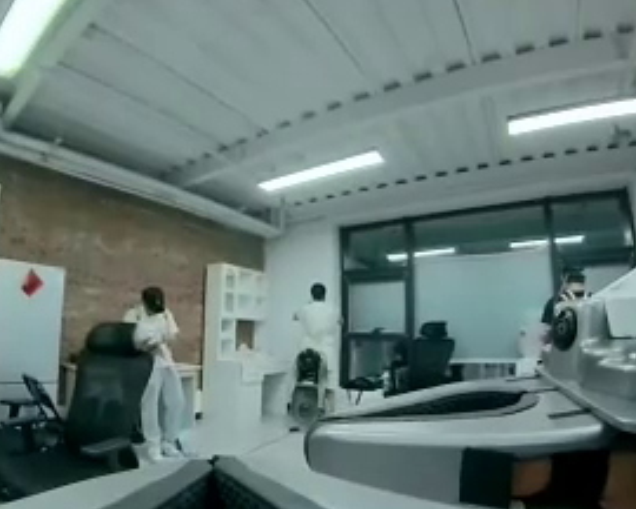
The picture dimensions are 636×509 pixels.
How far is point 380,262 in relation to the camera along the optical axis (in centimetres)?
510.0

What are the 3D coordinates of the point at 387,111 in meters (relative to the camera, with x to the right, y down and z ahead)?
(0.559, -1.082, 2.736)

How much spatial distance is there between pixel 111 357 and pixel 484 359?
4.250m

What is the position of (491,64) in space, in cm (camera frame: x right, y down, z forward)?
(127.5, -132.2, 241.7)

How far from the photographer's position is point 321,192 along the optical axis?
15.584ft

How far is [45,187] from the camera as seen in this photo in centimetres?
255.3

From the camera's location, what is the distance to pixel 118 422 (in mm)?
1452

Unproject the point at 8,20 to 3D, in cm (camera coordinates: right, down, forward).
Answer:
(-135.1, -117.7, 109.8)

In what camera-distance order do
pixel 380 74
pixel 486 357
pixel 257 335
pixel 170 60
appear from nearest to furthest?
pixel 170 60 < pixel 380 74 < pixel 486 357 < pixel 257 335

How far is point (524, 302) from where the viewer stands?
4264 mm

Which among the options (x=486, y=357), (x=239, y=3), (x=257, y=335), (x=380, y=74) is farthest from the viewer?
(x=257, y=335)

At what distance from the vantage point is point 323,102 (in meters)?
2.853

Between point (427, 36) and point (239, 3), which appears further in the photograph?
point (427, 36)

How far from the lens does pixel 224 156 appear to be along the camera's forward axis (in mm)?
3439

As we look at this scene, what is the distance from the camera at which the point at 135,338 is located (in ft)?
5.153

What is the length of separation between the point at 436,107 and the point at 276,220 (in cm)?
289.8

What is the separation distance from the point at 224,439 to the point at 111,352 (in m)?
2.137

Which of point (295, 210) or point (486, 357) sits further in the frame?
point (295, 210)

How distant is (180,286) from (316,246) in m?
2.030

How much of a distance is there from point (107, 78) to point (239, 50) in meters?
1.003

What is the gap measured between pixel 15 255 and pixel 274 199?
10.821ft

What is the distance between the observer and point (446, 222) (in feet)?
15.863

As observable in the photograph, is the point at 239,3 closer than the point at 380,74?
Yes
